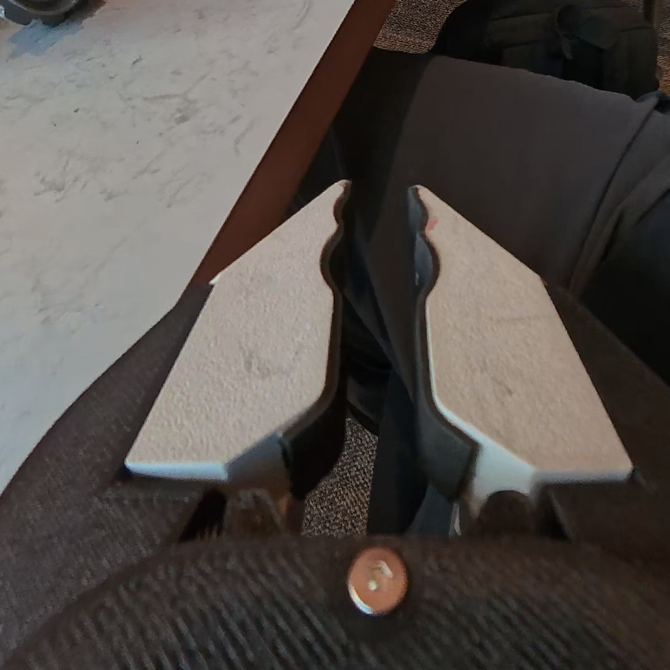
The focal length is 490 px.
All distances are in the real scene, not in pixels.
Distance, point (574, 319) to point (395, 275)?
190 mm
How far is point (537, 577) from me, looking through this camera?
54 mm
Is point (84, 370) located more distant from the camera compared to point (574, 319)?
yes
Give me the range from the camera to point (496, 80).
265 mm
distance camera point (360, 180)
279 mm
